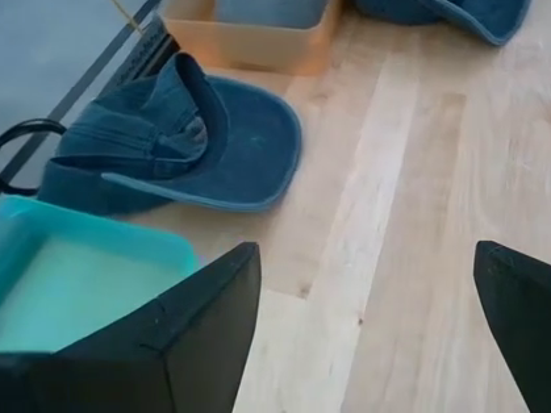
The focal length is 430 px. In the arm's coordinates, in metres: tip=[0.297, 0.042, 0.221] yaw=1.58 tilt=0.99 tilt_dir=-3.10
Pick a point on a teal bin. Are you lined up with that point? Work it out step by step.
Teal bin: at (51, 268)
Going straight down, the gripper lands at: (359, 405)
Offset right in the image ≈ -0.263 m
Offset up in the image ≈ 0.109 m
Image right, in the arm's axes = (cos(yaw), sin(yaw)) = (cos(1.58), sin(1.58)) = (-0.009, 1.000)
Image up, in the arm's axes = (-sin(yaw), cos(yaw)) = (-1.000, -0.009)
Move = offset right × image right + offset up × image up = -0.263 × (-0.009, 1.000) + 0.109 × (-1.000, -0.009) = (-0.107, -0.264) m
Target = tip + move = (0.297, 0.042) + (-0.107, -0.264) = (0.190, -0.222) m
Length of the move = √((-0.107)² + (-0.264)²) = 0.285 m
Lined up (within 0.02 m)? 0.285 ≥ 0.02, so no
